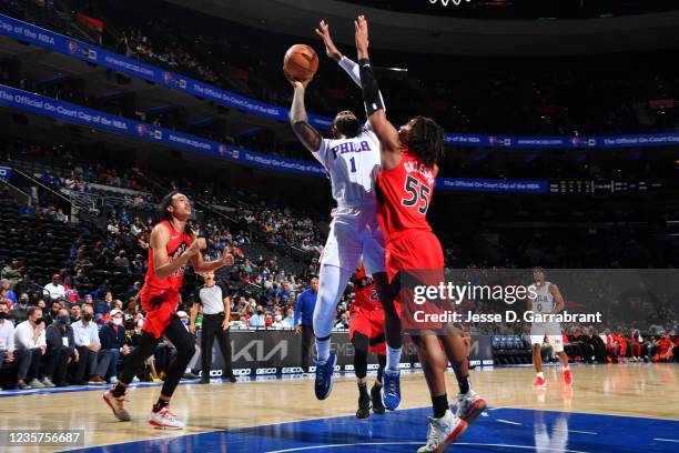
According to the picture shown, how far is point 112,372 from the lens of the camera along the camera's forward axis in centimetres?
1283

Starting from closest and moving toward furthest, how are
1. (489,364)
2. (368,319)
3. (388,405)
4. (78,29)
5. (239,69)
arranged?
(388,405), (368,319), (489,364), (78,29), (239,69)

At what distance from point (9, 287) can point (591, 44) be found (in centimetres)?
3634

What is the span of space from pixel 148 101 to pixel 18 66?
6545 mm

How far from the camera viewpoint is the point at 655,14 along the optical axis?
38.7 metres

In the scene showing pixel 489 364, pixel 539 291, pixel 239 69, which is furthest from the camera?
pixel 239 69

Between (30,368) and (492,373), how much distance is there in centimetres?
1000

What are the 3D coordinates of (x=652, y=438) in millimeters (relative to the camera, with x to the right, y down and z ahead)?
(2685, 1810, 6207)

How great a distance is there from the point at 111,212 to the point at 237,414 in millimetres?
16027

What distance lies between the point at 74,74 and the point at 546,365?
815 inches

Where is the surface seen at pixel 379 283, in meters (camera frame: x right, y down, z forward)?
(0.33, 0.47, 5.95)

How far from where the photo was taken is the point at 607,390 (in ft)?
38.7

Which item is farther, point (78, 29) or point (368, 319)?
point (78, 29)

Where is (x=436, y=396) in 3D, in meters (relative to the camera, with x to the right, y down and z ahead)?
(0.64, 1.12, 4.77)

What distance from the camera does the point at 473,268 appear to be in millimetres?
38125

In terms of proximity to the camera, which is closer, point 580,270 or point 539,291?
point 539,291

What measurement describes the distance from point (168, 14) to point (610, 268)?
2625 centimetres

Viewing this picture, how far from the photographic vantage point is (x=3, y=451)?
17.1ft

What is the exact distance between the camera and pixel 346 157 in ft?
21.1

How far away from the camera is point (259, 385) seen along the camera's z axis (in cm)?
1216

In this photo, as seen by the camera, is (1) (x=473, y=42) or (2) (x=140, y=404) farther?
(1) (x=473, y=42)

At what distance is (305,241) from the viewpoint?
31562 mm

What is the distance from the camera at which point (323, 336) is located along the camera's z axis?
21.7ft
